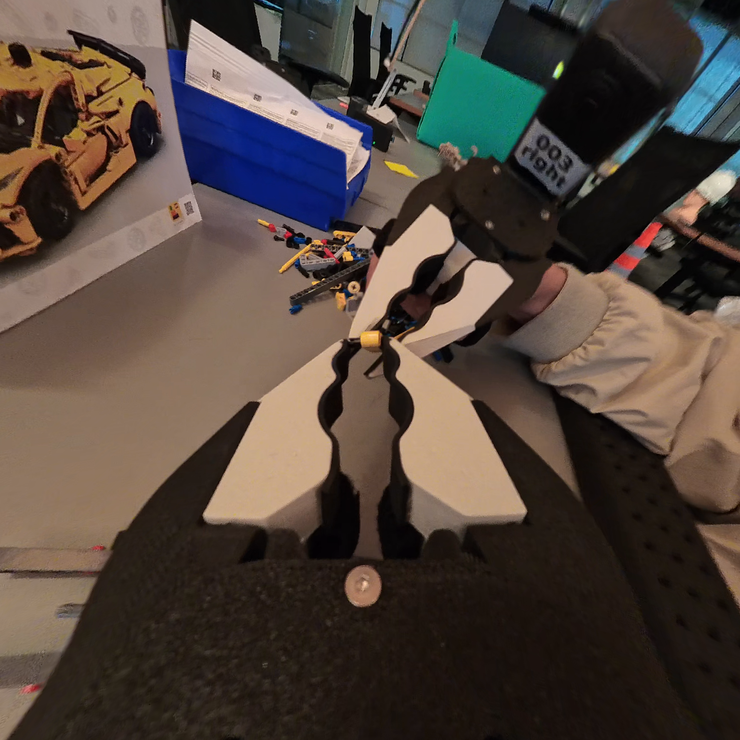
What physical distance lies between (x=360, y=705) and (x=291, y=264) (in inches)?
14.27

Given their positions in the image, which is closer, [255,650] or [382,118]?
[255,650]

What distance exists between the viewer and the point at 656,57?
11.3 centimetres

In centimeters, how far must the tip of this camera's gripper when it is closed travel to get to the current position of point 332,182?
31.7

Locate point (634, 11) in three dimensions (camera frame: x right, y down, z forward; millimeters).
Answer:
(96, -129, 112)

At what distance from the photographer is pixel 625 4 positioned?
0.112m

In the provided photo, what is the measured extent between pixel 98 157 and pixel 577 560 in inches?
13.79

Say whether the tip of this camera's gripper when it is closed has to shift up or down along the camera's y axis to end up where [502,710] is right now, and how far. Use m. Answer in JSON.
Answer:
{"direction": "down", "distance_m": 0.057}

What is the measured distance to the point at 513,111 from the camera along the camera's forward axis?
1034 mm

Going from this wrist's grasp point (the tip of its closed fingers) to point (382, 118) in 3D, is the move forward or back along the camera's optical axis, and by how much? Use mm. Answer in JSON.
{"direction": "forward", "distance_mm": 924}

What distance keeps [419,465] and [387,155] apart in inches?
39.14

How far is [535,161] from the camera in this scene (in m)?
0.179

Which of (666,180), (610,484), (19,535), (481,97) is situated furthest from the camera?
(481,97)

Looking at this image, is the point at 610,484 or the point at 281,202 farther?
the point at 281,202

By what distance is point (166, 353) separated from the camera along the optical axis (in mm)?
227

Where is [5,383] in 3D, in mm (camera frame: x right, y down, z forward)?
(-211, 8, 179)

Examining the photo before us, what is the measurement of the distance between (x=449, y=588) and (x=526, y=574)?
16mm

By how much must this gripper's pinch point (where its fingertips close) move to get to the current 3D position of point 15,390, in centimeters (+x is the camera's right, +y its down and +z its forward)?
(-20.4, 2.6, 2.6)

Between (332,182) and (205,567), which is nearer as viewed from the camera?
(205,567)

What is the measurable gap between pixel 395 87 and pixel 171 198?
3.766 m

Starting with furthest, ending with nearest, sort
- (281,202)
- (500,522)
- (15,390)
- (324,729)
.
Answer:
1. (281,202)
2. (15,390)
3. (500,522)
4. (324,729)

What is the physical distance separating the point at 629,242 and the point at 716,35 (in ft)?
14.993

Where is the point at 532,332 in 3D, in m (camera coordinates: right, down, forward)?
(0.164, -0.037, 0.312)

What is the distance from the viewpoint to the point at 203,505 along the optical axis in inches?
2.58

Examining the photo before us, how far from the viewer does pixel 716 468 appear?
0.277m

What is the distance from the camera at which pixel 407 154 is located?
0.957 meters

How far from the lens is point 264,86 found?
0.461 m
